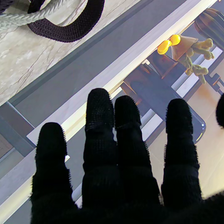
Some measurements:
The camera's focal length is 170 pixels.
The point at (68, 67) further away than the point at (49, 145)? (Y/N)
Y
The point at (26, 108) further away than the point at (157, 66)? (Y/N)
N
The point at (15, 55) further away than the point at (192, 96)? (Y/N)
N
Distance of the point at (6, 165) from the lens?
About 0.372 m
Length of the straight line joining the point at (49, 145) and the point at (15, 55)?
About 0.220 m
